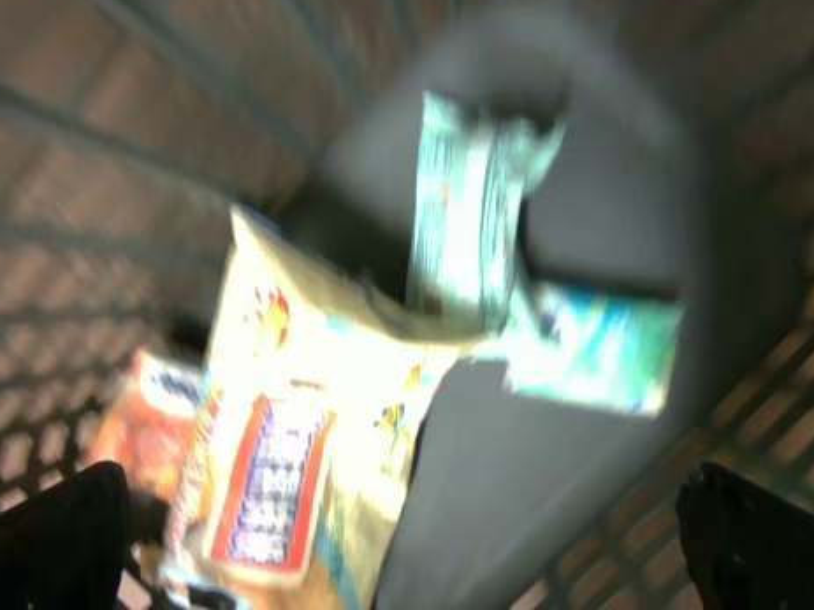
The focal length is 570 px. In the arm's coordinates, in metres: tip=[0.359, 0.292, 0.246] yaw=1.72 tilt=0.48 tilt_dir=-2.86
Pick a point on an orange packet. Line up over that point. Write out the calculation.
Orange packet: at (148, 415)
Going straight down, the gripper lands at: (422, 368)
Error right in the picture ≈ -0.147 m
Error up in the picture ≈ -0.028 m
Picture right, in the arm's axes = (cos(yaw), sin(yaw)) = (cos(1.72), sin(1.72)) = (-0.149, 0.989)
Picture up, in the arm's axes = (-sin(yaw), cos(yaw)) = (-0.989, -0.149)
Move = error right × picture right + error up × picture up = -0.147 × (-0.149, 0.989) + (-0.028) × (-0.989, -0.149) = (0.050, -0.141) m
Target = tip + move = (0.359, 0.292) + (0.050, -0.141) = (0.409, 0.151) m
Length of the move = √(0.050² + (-0.141)²) = 0.150 m
Lined up before the move (within 0.02 m)? 0.150 ≥ 0.02, so no
